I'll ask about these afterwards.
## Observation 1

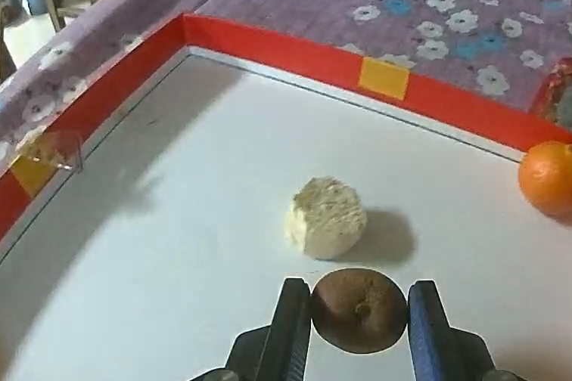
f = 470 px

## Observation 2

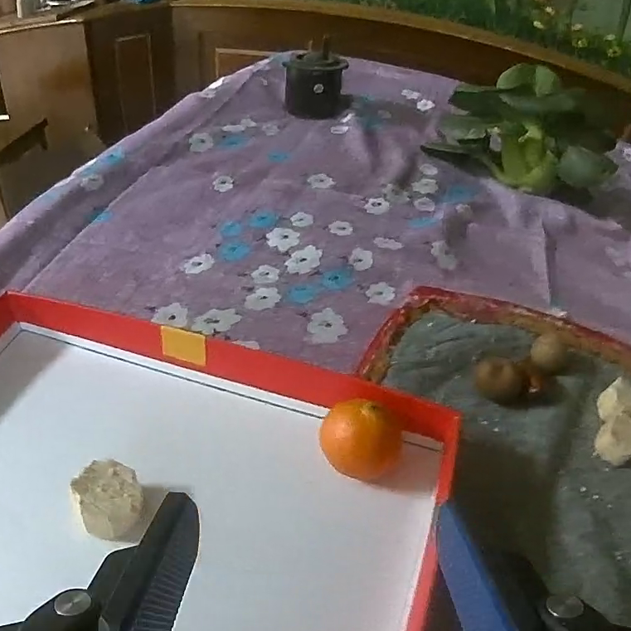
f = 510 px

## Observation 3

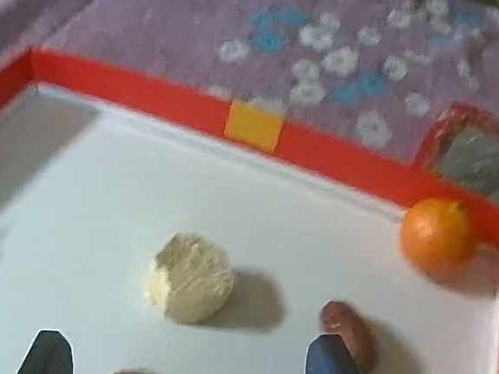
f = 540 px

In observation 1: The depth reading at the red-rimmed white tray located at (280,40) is 9 inches.
